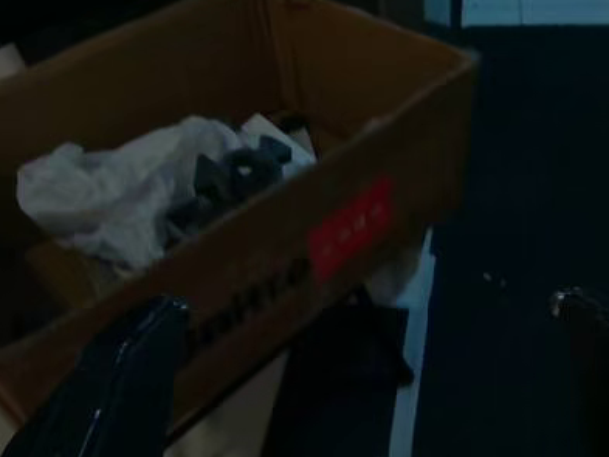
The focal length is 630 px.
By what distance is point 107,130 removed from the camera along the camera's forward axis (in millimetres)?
693

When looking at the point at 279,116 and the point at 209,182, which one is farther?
the point at 279,116

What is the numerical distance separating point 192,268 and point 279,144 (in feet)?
0.593

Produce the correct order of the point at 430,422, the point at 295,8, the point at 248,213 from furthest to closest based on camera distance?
the point at 430,422 → the point at 295,8 → the point at 248,213

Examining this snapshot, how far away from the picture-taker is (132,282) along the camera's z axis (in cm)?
40.2

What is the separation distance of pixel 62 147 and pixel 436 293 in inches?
26.58

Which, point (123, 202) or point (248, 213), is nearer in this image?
point (248, 213)

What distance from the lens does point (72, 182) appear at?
1.846 ft

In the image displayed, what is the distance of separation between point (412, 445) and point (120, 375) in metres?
0.867

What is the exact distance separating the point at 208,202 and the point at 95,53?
209mm

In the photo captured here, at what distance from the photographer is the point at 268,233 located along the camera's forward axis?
1.537 feet

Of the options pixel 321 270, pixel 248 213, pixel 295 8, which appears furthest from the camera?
pixel 295 8

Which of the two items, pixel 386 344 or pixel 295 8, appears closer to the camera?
pixel 295 8

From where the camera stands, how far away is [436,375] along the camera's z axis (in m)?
0.955

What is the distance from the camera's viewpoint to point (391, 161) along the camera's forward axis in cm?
52.9

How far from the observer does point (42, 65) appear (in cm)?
63.0

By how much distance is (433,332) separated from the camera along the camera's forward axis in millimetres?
1013

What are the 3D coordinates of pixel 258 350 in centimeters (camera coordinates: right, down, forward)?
(-3.9, 10.4, 54.6)

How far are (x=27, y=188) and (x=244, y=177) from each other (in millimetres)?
189

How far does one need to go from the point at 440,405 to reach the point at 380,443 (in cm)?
10.6

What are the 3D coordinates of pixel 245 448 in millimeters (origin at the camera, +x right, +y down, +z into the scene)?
(-85, 319, 923)

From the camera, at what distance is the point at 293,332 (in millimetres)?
571

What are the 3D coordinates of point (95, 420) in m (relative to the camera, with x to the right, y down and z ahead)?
(-0.024, 0.022, 0.075)
